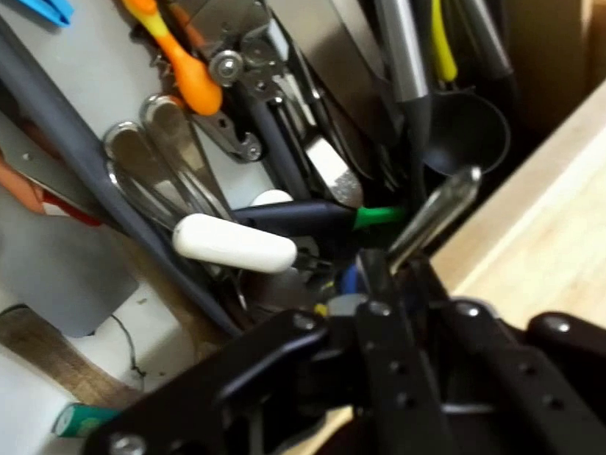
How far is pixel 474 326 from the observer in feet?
0.40

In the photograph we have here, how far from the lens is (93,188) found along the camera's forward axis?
28.6 cm

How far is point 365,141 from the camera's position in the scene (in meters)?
0.44

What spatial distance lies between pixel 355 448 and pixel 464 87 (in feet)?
1.44

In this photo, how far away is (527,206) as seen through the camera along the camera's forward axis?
29.7cm

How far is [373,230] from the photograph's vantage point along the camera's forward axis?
454 millimetres

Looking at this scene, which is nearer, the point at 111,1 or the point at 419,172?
the point at 111,1

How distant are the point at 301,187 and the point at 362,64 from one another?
3.98 inches

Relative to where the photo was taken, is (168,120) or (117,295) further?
(117,295)

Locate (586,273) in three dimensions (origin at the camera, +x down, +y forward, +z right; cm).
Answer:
(3.4, 39.8, 20.6)

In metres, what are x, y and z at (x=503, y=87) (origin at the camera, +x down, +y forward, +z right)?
(-0.117, 0.459, 0.168)

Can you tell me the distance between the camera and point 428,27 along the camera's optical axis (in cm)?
40.5

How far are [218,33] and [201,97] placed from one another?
36 mm

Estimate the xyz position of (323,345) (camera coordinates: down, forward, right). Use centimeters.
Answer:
(2.6, 12.0, 0.5)

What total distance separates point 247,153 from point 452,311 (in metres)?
0.26

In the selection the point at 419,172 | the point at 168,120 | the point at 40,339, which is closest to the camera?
the point at 168,120

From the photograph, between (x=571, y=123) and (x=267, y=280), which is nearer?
(x=571, y=123)

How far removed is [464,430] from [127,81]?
0.27 m

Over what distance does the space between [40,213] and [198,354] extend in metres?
0.18

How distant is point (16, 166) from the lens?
0.920 ft

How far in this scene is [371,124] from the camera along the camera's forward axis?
42.6 centimetres

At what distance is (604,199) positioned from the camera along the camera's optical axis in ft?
1.17

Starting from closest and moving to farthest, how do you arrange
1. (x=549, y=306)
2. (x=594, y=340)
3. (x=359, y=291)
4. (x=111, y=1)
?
1. (x=594, y=340)
2. (x=359, y=291)
3. (x=111, y=1)
4. (x=549, y=306)
